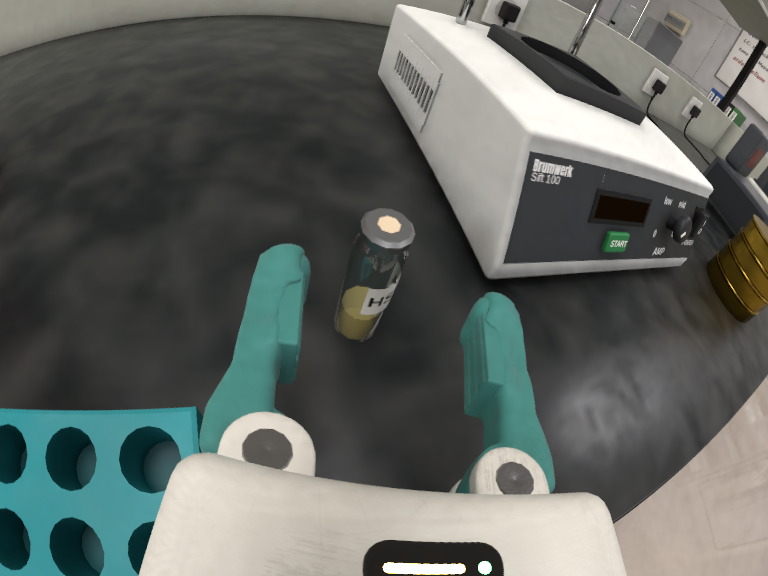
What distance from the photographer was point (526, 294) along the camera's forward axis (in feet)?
0.787

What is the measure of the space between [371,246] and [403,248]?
12 mm

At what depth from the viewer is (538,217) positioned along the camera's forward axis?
0.205 m

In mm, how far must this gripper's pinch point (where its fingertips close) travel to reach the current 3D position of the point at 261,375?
58

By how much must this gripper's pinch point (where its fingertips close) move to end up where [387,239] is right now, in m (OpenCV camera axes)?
(-0.001, -0.021, 0.008)

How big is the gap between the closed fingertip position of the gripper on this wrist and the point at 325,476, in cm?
8.7

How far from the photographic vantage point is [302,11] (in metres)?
0.502

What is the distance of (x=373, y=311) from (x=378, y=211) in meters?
0.047

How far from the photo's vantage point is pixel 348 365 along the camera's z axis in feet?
0.594

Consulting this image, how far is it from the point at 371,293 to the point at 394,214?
34mm

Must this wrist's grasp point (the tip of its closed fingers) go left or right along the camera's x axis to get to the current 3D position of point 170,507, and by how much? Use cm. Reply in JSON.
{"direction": "left", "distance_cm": 2.8}

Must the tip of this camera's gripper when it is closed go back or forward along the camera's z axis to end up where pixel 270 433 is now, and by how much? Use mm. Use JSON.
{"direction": "back", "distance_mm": 61}

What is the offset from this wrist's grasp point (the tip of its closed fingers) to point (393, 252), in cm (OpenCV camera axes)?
(0.1, -1.6, 1.0)

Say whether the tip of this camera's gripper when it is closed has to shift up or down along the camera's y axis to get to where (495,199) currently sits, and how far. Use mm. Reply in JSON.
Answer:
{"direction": "up", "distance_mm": 56}

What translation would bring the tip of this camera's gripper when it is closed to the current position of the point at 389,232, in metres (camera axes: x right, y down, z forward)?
(0.000, -0.023, 0.010)

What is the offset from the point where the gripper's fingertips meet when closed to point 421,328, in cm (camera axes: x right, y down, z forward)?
(1.9, 1.9, 8.1)

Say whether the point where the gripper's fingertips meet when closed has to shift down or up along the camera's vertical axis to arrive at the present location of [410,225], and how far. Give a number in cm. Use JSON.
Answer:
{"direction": "up", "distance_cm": 2.7}

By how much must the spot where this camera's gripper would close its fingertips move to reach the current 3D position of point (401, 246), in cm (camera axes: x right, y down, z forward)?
(0.4, -1.8, 0.9)

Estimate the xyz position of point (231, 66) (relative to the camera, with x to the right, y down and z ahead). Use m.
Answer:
(-0.175, -0.255, 0.347)

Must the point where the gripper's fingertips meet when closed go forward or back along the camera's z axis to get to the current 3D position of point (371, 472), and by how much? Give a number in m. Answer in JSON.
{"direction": "forward", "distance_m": 0.029}
